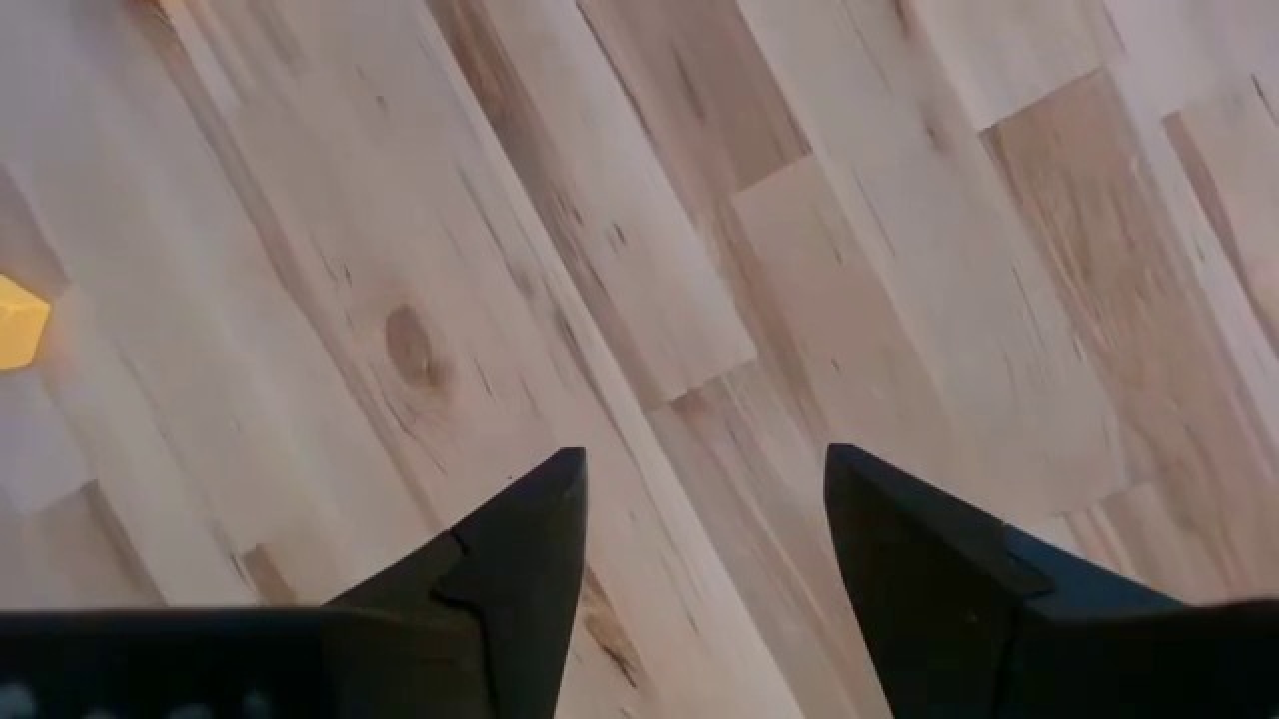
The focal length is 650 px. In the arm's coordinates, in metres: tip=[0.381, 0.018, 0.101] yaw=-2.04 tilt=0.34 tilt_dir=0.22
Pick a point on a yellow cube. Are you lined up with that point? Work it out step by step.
Yellow cube: at (24, 310)
Where the gripper would land: (753, 386)
Gap right in the picture ≈ -0.280 m
Gap up in the picture ≈ 0.023 m
Picture right, in the arm's axes = (cos(yaw), sin(yaw)) = (cos(-2.04), sin(-2.04)) = (-0.452, -0.892)
Picture up, in the arm's axes = (-sin(yaw), cos(yaw)) = (0.892, -0.452)
Move = gap right × picture right + gap up × picture up = -0.280 × (-0.452, -0.892) + 0.023 × (0.892, -0.452) = (0.147, 0.239) m
New position = tip + move = (0.381, 0.018) + (0.147, 0.239) = (0.528, 0.257) m
Length of the move = √(0.147² + 0.239²) = 0.281 m
Lined up (within 0.02 m)? 0.281 ≥ 0.02, so no
